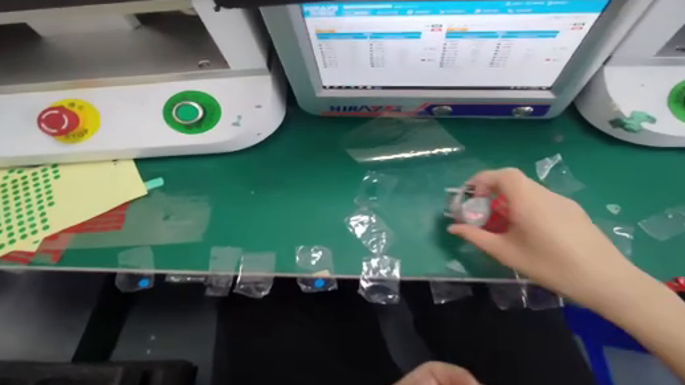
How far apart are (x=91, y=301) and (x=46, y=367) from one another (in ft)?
1.770

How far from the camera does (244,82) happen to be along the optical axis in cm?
40.2

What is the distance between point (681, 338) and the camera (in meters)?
0.268

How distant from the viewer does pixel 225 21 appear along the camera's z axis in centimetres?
31.6

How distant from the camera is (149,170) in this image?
0.467 metres

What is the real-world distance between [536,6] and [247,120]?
0.294m

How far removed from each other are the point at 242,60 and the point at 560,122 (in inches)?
13.61

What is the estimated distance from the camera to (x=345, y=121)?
465 millimetres

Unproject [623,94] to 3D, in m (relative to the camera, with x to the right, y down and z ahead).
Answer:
(0.263, -0.121, 0.374)

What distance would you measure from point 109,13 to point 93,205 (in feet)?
0.885

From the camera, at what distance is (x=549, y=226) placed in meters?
0.284

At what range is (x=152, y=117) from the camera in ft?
1.394

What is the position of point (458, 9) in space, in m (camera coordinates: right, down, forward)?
(0.085, -0.175, 0.272)

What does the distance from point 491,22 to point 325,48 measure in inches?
5.35

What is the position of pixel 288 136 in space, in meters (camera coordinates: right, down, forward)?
(-0.060, -0.086, 0.469)

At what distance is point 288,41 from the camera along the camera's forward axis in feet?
1.060

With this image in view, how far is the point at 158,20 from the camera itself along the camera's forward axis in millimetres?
424
